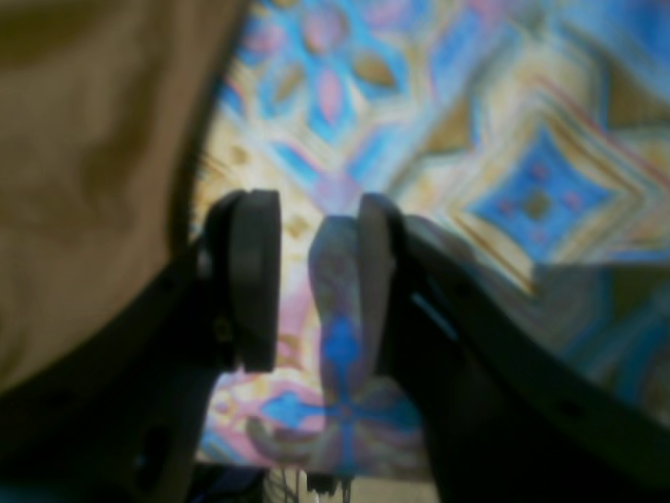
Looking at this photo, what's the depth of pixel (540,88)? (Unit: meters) 0.134
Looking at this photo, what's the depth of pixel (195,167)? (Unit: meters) 0.155
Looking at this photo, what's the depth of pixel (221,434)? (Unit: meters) 0.163
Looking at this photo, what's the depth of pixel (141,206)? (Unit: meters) 0.151
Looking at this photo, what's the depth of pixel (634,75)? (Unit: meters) 0.129
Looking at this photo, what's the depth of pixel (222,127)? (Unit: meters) 0.157
